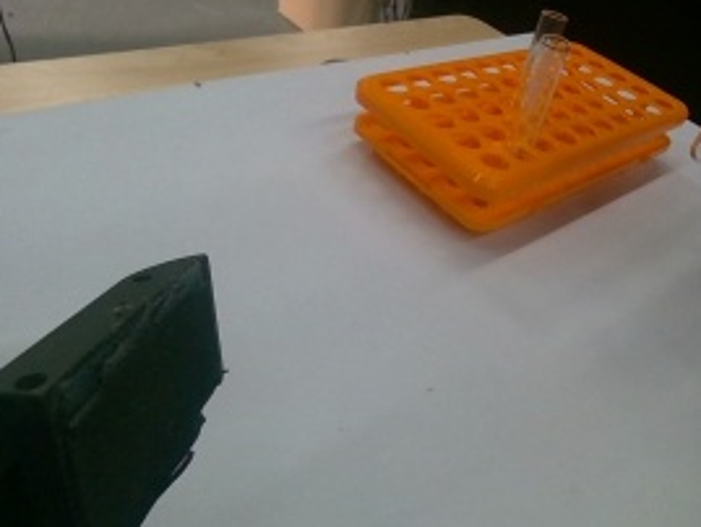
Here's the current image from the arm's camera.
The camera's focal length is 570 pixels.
From the camera, how far is pixel (519, 220) (meters)? Digits only. -> 0.351
In terms of depth, which comes first from the camera: pixel (535, 79) or pixel (587, 202)? -> pixel (535, 79)
How far away does pixel (238, 314) sit from the point where this was shot (meters)? Digits only. -> 0.269
i need the depth for pixel (491, 403)
Report lengths in meters. Digits only. -> 0.248
Looking at this photo, what's the depth of pixel (618, 515) (meters)? Digits only. -> 0.214
Work out how far pixel (287, 275) is from the camera's viewpoint. Report lengths in meters. Digits only. -> 0.292
need distance pixel (238, 314) to pixel (491, 403)
Report lengths in meters. Digits only. -> 0.122
